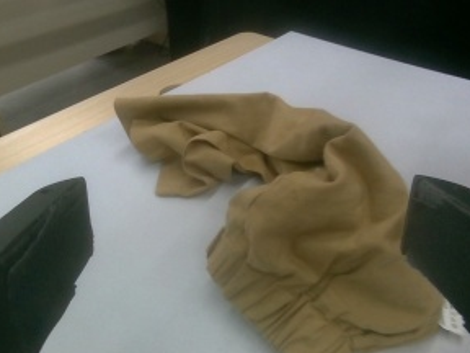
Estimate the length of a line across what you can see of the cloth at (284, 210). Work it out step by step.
Actual size ~ 12.2 cm
Opposite edges: (208, 260), (376, 150)
Apparent size = sqrt((376 - 208)**2 + (260 - 150)**2) = 201 px
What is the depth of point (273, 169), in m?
0.31
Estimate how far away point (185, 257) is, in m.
0.27
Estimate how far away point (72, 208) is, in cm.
8.5
